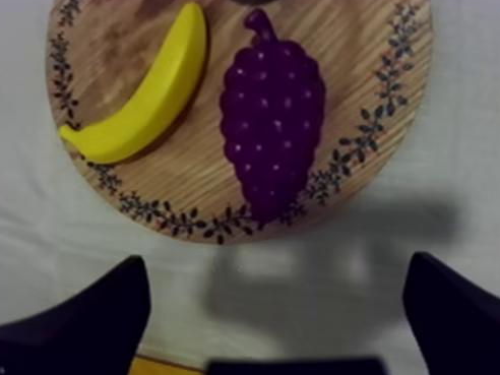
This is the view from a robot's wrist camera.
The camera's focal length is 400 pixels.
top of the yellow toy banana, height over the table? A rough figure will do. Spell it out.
forty-two millimetres

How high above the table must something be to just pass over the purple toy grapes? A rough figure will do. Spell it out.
fifty-five millimetres

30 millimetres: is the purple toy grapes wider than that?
yes

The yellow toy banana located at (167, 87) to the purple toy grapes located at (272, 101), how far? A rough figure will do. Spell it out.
eighty-one millimetres

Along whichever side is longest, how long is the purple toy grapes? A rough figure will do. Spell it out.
one hundred eighteen millimetres

